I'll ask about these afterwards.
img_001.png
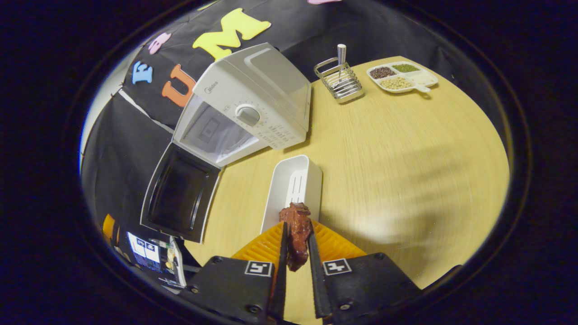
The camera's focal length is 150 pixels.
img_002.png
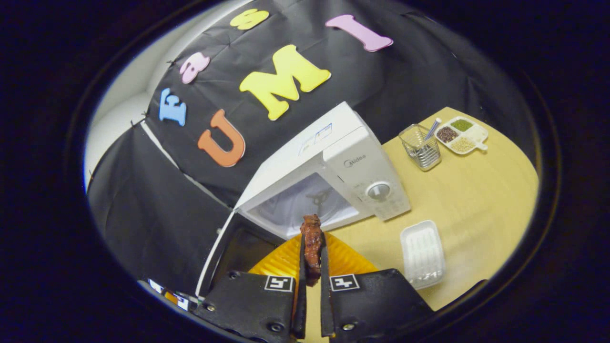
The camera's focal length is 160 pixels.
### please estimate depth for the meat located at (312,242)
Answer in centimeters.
11.2 cm

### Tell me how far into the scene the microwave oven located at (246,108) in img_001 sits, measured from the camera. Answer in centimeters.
21.2 cm

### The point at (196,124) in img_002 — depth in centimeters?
67.5 cm

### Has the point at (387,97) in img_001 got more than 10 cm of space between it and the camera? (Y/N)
Y

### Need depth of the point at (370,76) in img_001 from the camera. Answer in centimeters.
25.1 cm

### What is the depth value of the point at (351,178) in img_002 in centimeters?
23.6 cm

